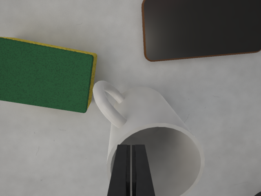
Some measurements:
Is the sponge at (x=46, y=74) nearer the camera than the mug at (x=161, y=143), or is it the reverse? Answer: The sponge.
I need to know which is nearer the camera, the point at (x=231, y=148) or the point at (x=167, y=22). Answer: The point at (x=167, y=22).
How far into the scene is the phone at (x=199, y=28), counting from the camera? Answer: 20.2 cm.
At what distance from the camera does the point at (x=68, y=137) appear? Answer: 24.3 cm.
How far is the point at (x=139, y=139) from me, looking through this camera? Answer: 24.1 cm.
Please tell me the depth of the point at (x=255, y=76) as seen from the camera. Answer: 23.1 cm.
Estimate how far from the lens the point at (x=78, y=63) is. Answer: 17.8 cm.
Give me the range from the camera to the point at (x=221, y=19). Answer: 20.0 cm.
